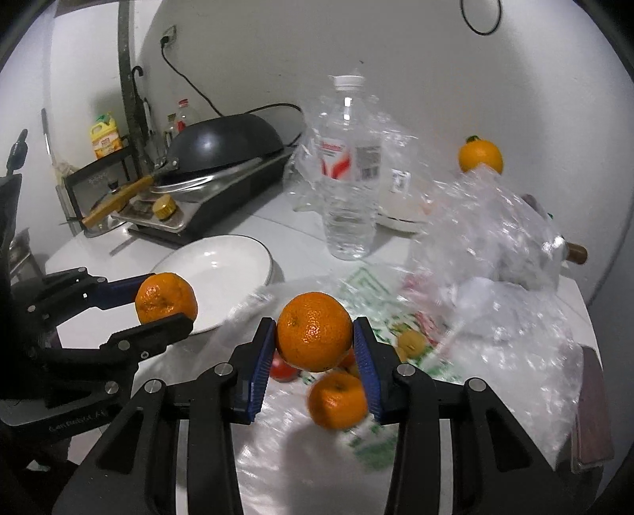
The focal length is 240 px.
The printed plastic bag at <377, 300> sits 0.238m from the camera.
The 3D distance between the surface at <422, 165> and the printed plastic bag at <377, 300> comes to 0.212m.
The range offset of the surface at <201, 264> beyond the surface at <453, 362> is 0.144m.
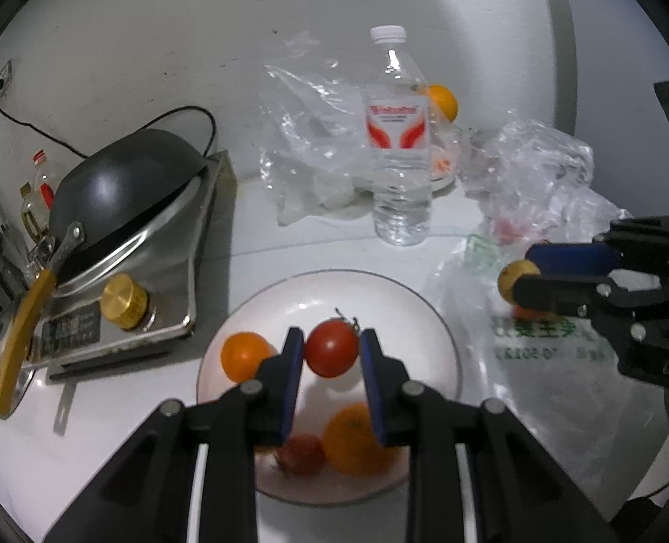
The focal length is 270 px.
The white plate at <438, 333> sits 0.170m from the camera.
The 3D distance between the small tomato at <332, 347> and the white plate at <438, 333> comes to 0.092m.
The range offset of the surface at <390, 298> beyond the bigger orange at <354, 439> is 0.091m.
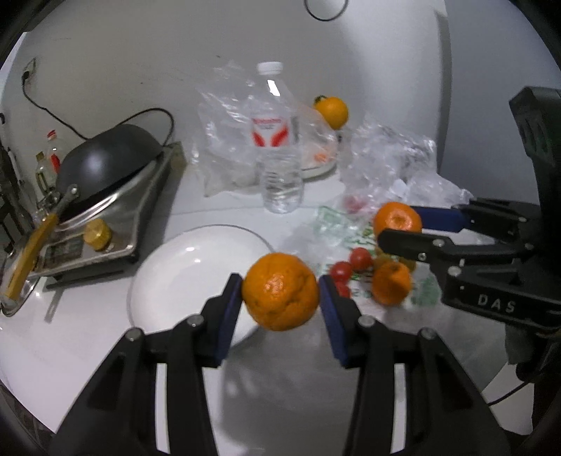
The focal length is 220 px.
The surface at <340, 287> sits 0.196m from the camera.
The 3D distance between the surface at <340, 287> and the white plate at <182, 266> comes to 0.193m.
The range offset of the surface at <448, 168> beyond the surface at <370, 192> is 0.220m.
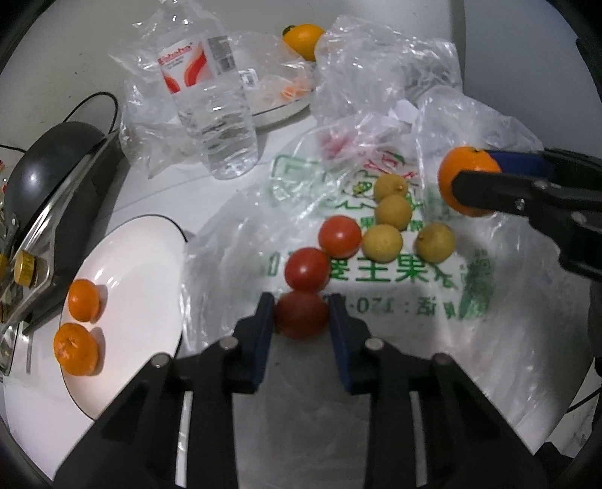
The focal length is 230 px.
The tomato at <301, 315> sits 0.108m from the camera.
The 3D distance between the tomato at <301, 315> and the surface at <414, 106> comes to 0.190m.
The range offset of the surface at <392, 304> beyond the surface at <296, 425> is 0.033m.
